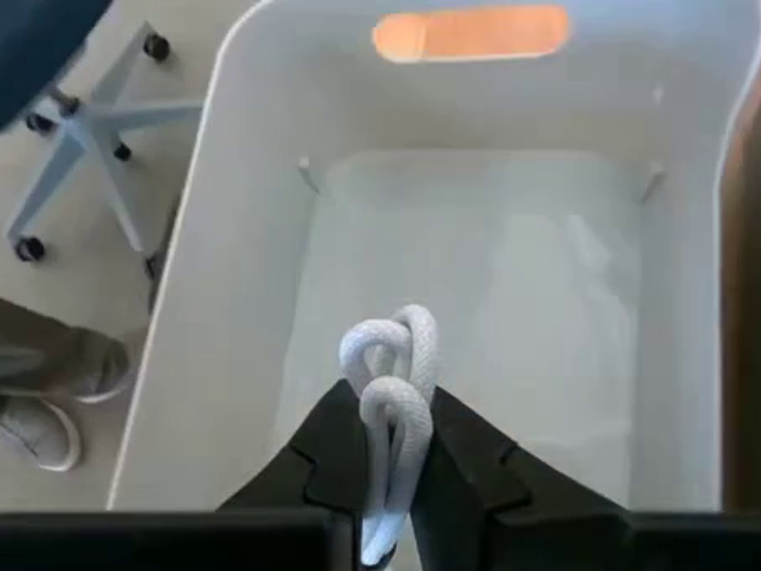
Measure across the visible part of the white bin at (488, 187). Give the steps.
Physical size ≈ 17.1 cm
Edge pixels: (172, 254), (718, 254)
Apparent size = 718 - 172 = 546 px
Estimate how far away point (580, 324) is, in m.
0.20
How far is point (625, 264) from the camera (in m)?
0.20
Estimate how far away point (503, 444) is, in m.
0.07
